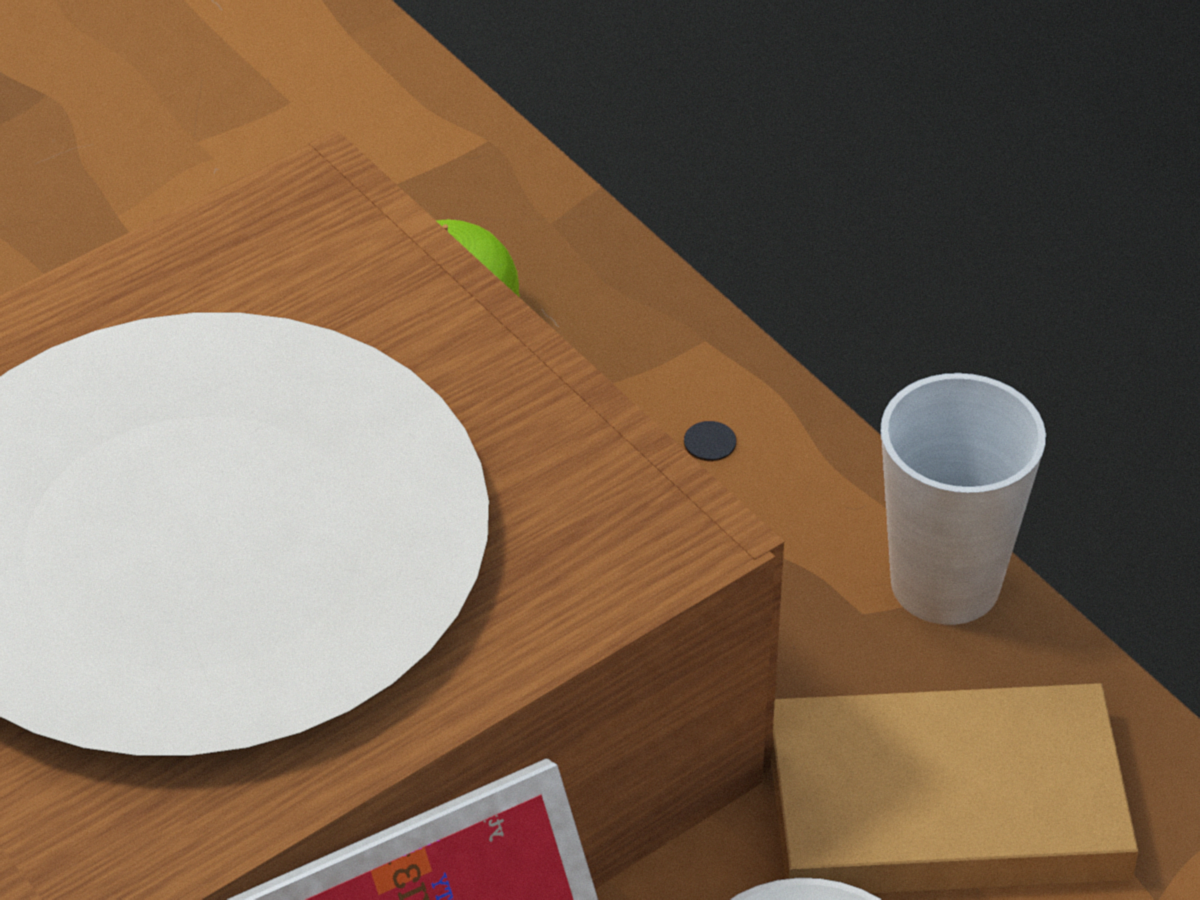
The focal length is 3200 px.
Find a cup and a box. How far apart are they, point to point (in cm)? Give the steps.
Cup: pixel (949, 523), depth ≈ 139.3 cm
Box: pixel (951, 789), depth ≈ 136.4 cm
Gap across the image ≈ 11.3 cm
Depth gap = 139.3 − 136.4 = 2.9 cm
Total distance = √(gap across the image² + depth gap²) = √(11.3² + 2.9²) = 11.7 cm
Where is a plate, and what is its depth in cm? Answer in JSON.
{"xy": [223, 531], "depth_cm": 128.9}
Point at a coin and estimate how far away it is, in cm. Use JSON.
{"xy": [710, 441], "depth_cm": 153.1}
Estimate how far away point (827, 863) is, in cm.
133.7
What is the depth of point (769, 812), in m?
1.383
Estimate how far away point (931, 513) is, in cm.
139.2
